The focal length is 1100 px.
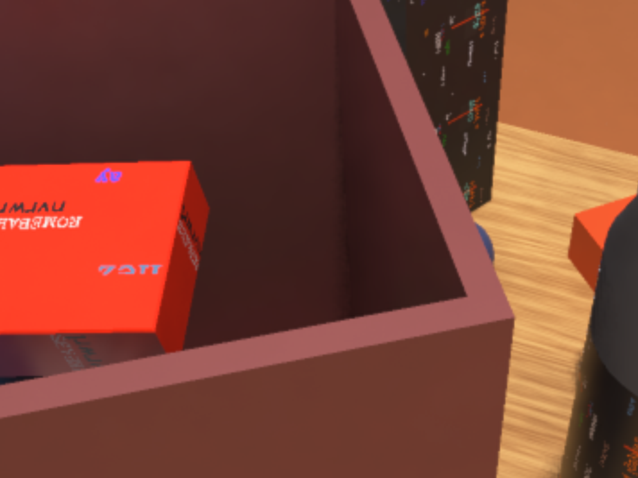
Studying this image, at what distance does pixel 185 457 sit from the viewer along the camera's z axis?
30.7 cm

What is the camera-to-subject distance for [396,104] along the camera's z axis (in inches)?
14.20

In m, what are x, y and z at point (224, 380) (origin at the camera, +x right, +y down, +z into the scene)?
(-0.024, 0.037, 0.287)

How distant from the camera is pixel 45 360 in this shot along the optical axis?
1.210ft

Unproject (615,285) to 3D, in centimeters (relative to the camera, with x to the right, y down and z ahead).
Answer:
(9.5, 1.5, 34.4)

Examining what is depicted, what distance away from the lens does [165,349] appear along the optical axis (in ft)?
1.175

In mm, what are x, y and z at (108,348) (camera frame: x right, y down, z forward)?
(-66, 35, 359)

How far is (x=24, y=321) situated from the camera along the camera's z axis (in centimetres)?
35.8

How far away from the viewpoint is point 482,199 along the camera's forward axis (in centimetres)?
63.9

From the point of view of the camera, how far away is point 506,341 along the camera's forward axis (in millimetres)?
300

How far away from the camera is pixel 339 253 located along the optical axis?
53.7cm

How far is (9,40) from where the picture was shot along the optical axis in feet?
1.399
